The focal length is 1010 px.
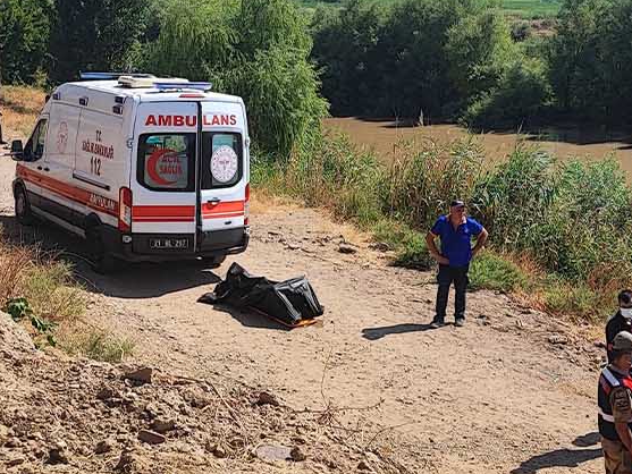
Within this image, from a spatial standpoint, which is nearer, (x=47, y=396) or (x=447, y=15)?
(x=47, y=396)

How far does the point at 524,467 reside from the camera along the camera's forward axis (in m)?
8.53

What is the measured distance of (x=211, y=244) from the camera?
13.3 metres

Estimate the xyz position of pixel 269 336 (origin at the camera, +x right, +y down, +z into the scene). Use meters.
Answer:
(-0.51, 1.12, 11.59)

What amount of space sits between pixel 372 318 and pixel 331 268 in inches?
91.4

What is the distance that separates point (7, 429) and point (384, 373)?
4.82 metres

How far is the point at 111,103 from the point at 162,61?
56.5 ft

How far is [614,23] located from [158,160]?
40.5 meters

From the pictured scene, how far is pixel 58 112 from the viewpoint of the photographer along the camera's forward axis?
14.5 m

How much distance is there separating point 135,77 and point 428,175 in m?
6.15

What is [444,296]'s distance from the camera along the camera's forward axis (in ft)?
40.5

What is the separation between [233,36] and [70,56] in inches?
558

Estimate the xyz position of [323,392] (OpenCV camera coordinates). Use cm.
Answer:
(9, 151, 989)

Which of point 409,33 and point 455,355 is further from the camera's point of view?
point 409,33

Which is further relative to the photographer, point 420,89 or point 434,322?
point 420,89

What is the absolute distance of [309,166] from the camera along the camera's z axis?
22403 millimetres

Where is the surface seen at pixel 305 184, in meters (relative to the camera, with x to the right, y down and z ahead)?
(-0.19, -1.07, 20.50)

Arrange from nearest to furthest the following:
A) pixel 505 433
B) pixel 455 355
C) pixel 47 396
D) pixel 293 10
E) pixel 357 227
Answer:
pixel 47 396 → pixel 505 433 → pixel 455 355 → pixel 357 227 → pixel 293 10

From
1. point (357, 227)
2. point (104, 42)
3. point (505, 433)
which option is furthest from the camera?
point (104, 42)

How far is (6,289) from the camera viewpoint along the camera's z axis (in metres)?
11.1

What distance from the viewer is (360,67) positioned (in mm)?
58921

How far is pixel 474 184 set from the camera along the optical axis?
1754 centimetres

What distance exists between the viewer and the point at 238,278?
1253cm
